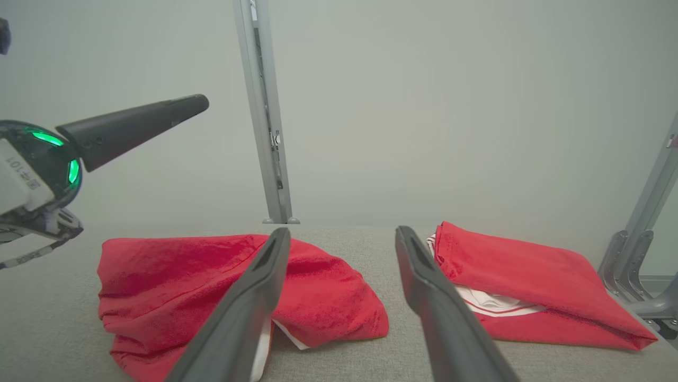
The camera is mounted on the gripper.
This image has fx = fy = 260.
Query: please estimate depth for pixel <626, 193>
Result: About 65 cm
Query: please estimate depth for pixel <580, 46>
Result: About 54 cm
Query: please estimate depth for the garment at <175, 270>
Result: About 28 cm
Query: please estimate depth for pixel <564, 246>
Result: About 73 cm
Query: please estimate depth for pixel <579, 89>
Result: About 57 cm
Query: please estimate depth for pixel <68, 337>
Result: About 26 cm
